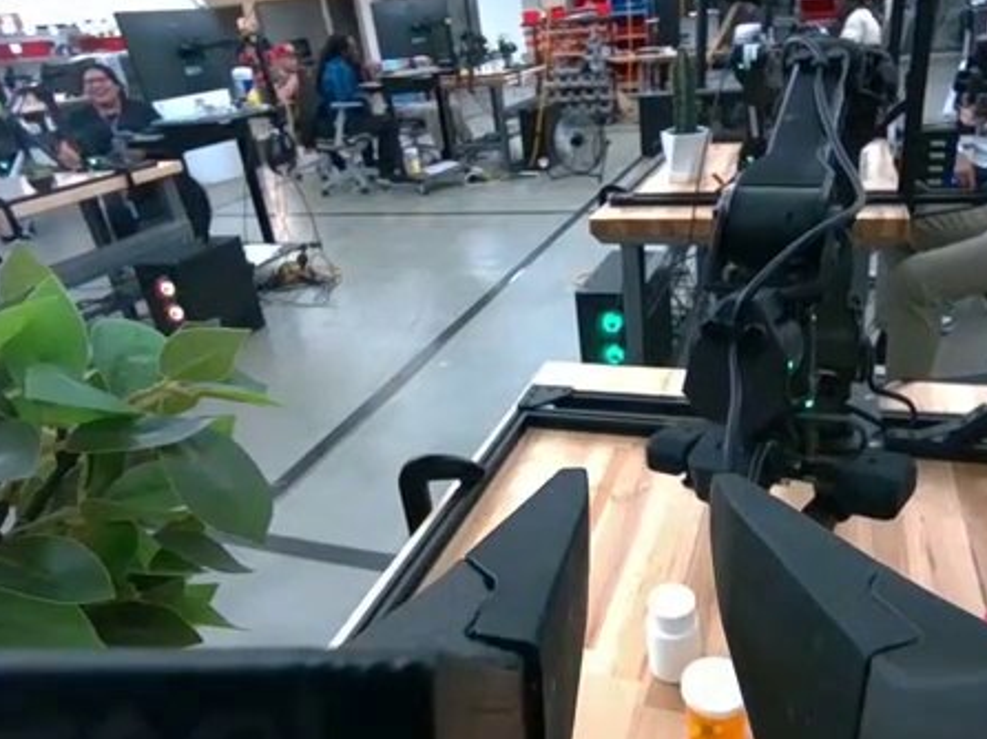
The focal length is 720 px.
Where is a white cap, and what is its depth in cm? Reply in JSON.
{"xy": [709, 678], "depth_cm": 48.2}
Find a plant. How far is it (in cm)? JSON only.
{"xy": [65, 483], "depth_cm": 20.4}
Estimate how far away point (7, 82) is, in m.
3.411
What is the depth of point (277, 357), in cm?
345.4
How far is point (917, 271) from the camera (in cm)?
200.5
